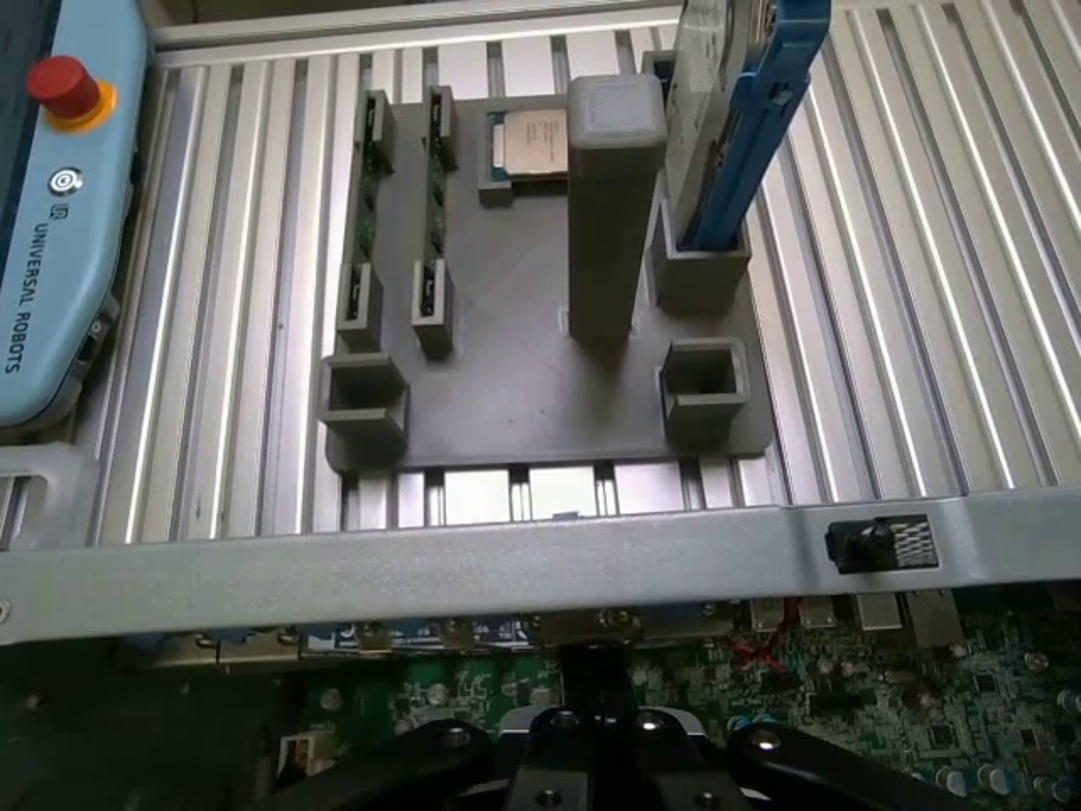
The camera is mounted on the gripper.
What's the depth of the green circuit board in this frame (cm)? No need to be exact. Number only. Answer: 24
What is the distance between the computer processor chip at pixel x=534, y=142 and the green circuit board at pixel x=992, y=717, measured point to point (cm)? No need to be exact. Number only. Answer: 33
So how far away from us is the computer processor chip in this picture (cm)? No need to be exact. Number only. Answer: 36
